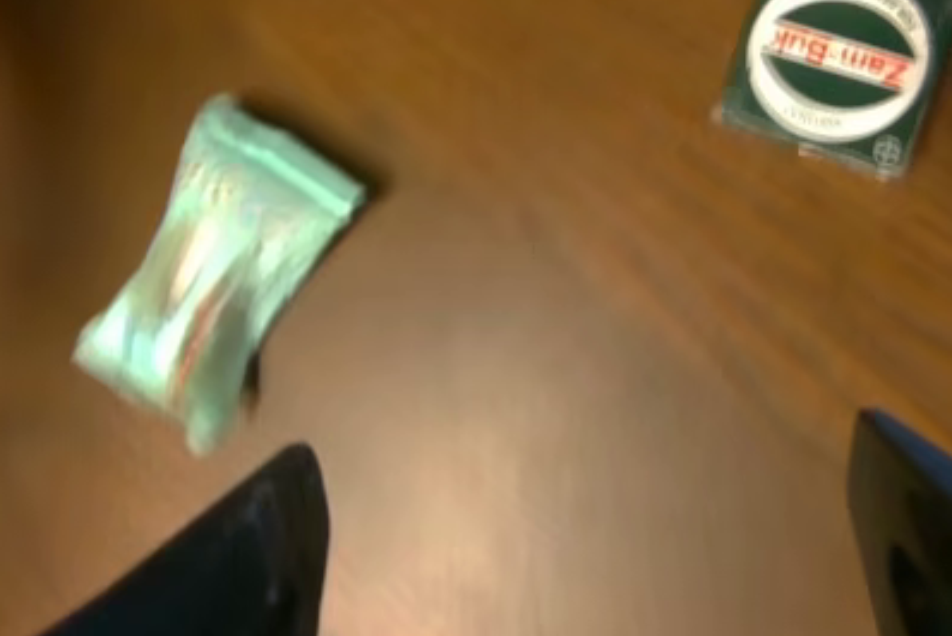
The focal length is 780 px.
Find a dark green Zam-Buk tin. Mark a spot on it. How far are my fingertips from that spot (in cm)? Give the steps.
Where the fingertips would meet: pixel (559, 494), depth ≈ 9.5 cm
Dark green Zam-Buk tin: pixel (852, 22), depth ≈ 25.1 cm
Forward = object depth − fingertip depth = 25.1 − 9.5 = 15.6 cm
Right of the fingertips ≈ 9.5 cm
Down from the fingertips ≈ -9.5 cm
Total distance = √(forward² + right² + down²) = √(15.6² + 9.5² + (-9.5)²) = 20.6 cm
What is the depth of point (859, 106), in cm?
25.0
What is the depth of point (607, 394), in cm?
29.0
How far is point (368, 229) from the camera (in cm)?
32.0
